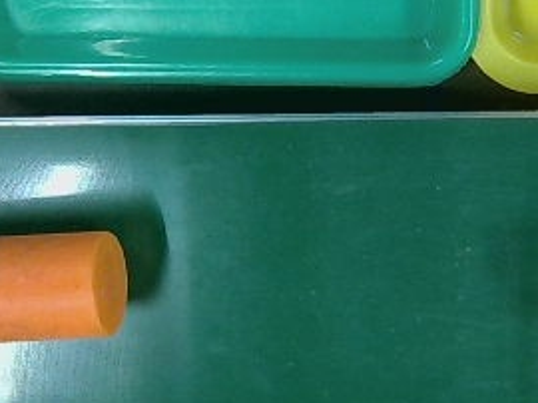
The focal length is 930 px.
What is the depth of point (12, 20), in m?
0.457
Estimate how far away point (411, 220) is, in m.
0.413
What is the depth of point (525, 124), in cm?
40.3
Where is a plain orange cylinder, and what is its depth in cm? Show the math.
Position in the image: (6, 286)
Endpoints: (11, 235), (16, 339)
Span in pixels = sqrt((16 - 11)^2 + (339 - 235)^2) = 104 px
True span ≈ 4.4 cm
Depth = focal length * true span / span in pixels = 930 * 4.4 / 104 = 39.3 cm
